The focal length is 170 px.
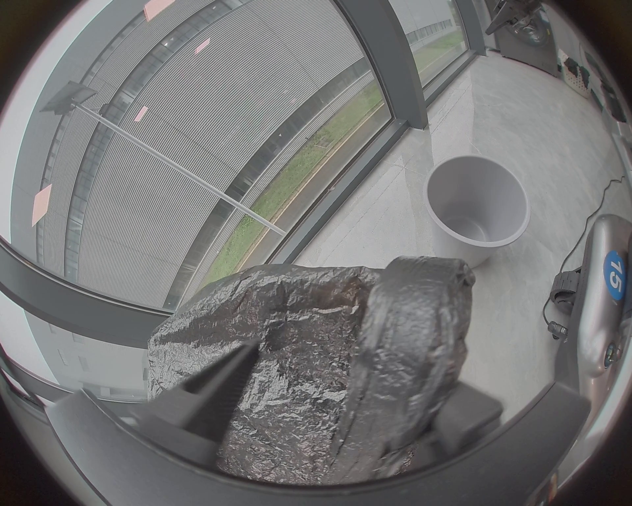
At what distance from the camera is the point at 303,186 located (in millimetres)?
669

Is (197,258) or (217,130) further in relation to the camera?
(197,258)

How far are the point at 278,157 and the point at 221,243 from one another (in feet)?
1.261

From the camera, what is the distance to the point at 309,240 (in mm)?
736

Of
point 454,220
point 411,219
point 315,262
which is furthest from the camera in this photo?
point 315,262

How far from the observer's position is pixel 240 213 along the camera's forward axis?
1.933 ft

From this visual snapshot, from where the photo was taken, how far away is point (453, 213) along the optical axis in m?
0.396

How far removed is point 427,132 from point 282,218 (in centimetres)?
78.4

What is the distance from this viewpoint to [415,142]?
2.048 ft

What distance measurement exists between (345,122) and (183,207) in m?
0.685

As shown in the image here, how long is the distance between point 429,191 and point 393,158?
470mm

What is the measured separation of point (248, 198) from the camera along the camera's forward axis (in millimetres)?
573

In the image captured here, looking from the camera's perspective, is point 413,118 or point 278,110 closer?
point 278,110

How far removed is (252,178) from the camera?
542mm

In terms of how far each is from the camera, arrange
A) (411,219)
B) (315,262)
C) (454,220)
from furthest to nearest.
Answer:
(315,262) → (411,219) → (454,220)

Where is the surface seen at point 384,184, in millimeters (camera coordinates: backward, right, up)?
(-645, 284, 285)

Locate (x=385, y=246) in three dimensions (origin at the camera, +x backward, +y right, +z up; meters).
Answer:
(-0.563, 0.241, 0.025)

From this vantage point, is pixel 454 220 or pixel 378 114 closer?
pixel 454 220

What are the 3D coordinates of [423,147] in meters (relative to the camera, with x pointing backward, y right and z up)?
(-0.595, 0.472, 0.468)

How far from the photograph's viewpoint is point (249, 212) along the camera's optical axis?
59.9 centimetres

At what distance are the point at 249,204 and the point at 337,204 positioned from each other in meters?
0.356

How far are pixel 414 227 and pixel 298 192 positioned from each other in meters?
0.459

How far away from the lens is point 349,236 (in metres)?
0.658
